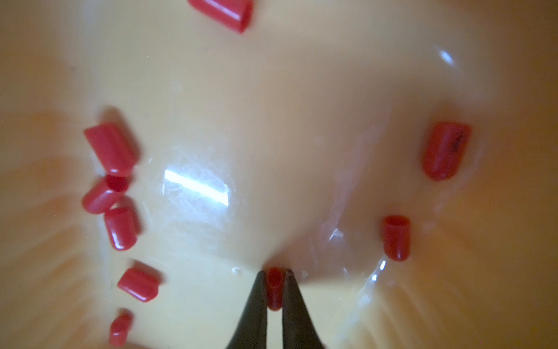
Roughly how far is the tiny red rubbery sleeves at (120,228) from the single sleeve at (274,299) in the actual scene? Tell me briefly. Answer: 2.8 inches
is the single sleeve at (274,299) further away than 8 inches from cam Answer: no
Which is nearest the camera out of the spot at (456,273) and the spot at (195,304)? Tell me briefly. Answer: That would be the spot at (456,273).
